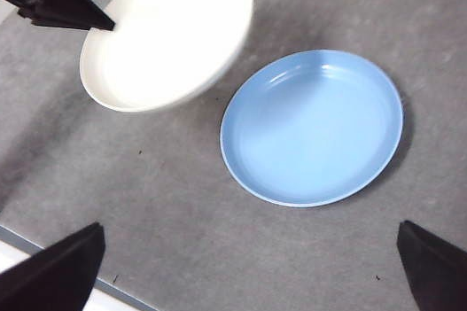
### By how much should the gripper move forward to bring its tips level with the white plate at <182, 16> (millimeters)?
350 millimetres.

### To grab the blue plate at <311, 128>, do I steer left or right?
Right.

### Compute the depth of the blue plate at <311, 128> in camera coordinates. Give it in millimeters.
452 millimetres.

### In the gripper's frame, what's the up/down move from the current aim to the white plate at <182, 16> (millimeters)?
Up by 39 millimetres.

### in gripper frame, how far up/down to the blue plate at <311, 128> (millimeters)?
Down by 81 millimetres.

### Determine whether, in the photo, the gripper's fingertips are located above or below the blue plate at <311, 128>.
Below.

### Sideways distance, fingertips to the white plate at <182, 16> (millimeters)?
Left by 75 millimetres.

